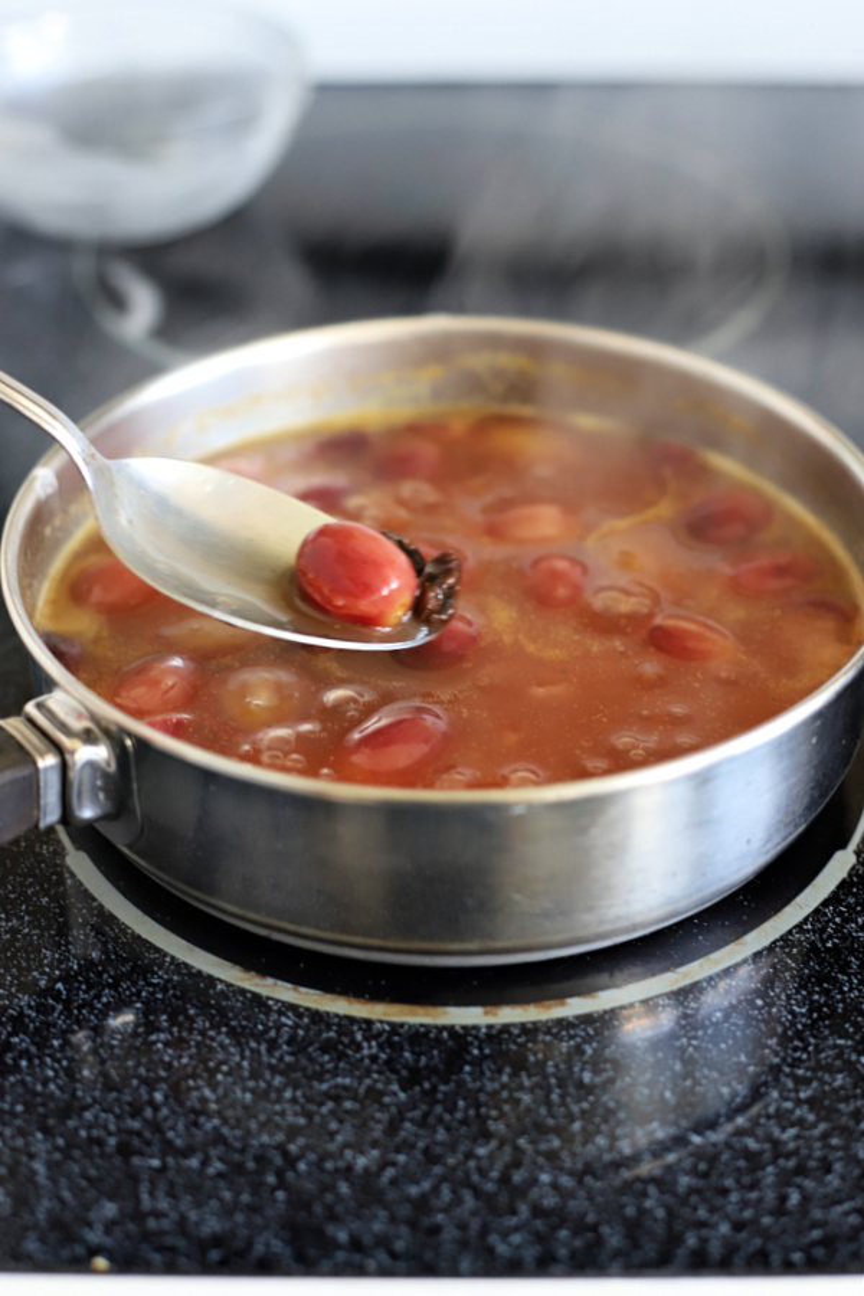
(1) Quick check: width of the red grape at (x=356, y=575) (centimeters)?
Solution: ~1.7 cm
